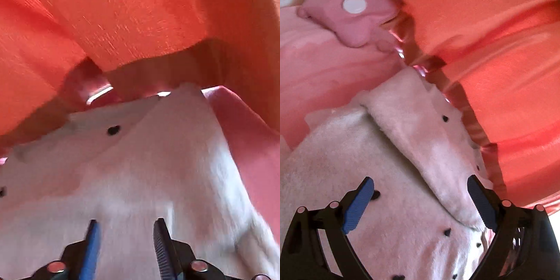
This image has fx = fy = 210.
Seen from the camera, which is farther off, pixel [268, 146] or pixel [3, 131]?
Pixel [3, 131].
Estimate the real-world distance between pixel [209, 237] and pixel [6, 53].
0.299 m.
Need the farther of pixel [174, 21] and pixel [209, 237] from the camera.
Pixel [174, 21].
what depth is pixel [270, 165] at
0.186 m.
